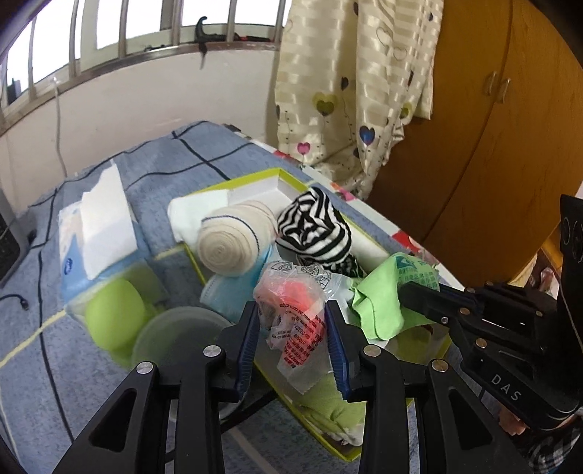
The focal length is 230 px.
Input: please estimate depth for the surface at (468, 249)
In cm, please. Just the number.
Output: 69.6
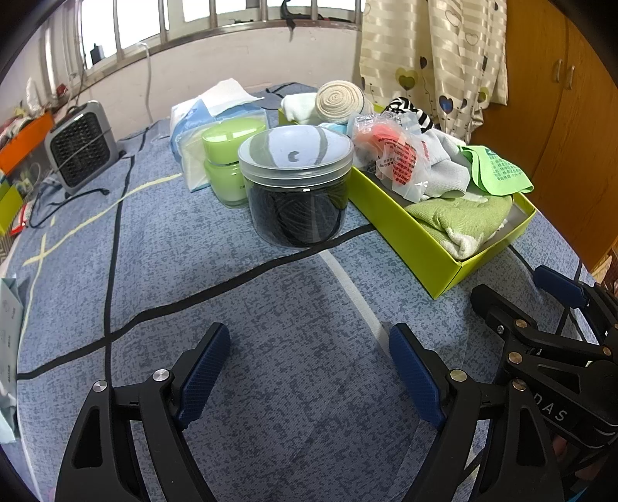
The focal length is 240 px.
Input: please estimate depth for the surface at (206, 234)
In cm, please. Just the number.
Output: 16.2
